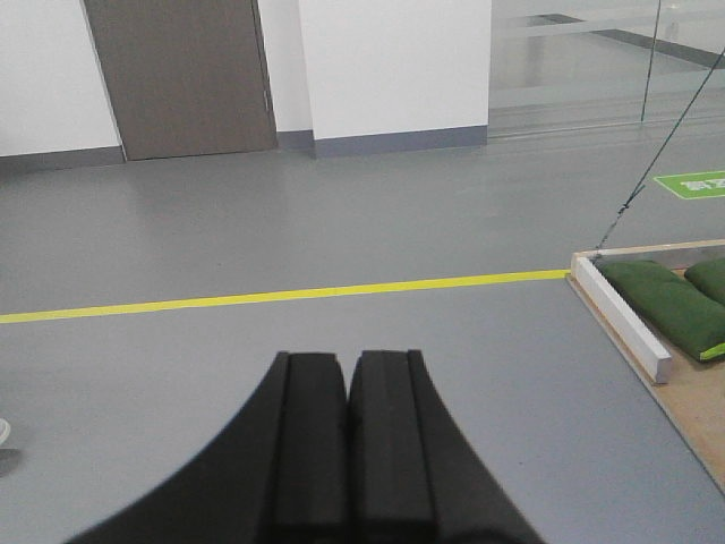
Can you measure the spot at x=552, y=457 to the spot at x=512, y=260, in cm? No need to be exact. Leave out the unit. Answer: 84
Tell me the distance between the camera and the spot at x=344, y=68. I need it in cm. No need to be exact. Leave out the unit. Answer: 284
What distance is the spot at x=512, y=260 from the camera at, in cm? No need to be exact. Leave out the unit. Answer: 188
